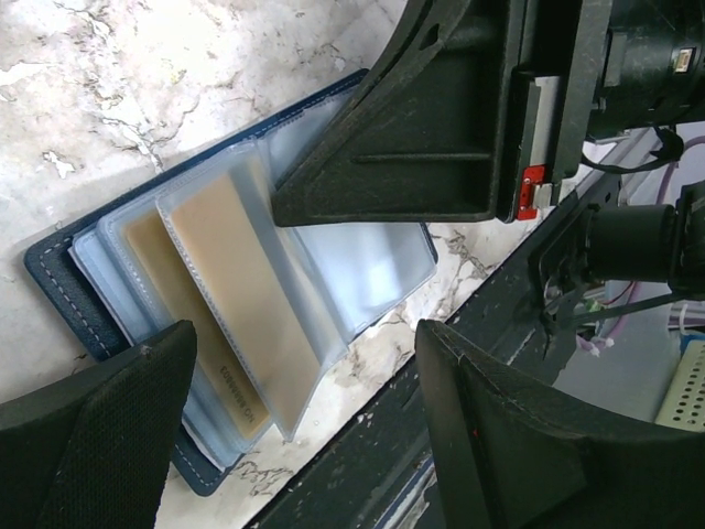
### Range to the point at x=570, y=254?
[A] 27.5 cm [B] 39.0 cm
[B]

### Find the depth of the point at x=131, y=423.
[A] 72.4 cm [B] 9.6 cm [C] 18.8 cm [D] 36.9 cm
[B]

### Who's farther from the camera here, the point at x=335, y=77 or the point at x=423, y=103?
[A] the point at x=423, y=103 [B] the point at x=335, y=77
[B]

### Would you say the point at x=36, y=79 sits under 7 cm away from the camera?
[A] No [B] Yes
[A]

